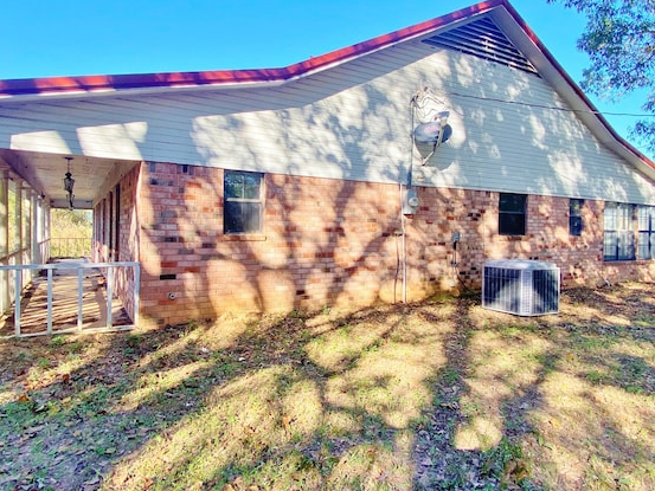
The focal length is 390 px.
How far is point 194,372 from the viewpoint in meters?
4.69

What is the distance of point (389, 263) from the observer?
8.13 meters

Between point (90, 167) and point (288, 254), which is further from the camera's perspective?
point (90, 167)

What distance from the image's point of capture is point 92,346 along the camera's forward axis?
5314 mm

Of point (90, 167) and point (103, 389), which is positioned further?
point (90, 167)

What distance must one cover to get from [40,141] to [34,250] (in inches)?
332

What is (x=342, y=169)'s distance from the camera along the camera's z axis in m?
7.51

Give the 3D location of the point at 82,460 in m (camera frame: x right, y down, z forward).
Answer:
(-1.87, 1.64, 3.01)

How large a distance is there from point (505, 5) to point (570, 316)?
6727mm

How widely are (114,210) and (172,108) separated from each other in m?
4.28

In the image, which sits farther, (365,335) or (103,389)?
(365,335)

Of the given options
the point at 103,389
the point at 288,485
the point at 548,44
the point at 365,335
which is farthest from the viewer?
the point at 548,44

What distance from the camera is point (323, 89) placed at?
284 inches

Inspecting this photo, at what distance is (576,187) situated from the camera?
10.7 m

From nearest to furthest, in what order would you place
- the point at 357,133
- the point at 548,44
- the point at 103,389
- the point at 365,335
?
the point at 103,389 → the point at 365,335 → the point at 357,133 → the point at 548,44

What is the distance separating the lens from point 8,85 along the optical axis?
15.4 feet

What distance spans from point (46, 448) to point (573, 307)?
9.29 meters

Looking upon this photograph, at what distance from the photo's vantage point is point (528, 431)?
3.59 meters

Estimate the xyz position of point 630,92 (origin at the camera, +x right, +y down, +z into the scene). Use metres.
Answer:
(8.39, -4.24, 10.84)

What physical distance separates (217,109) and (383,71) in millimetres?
3562

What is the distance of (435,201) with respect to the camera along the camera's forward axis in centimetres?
858

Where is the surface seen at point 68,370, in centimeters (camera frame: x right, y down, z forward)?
(-303, 146, 456)

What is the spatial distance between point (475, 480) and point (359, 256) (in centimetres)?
511
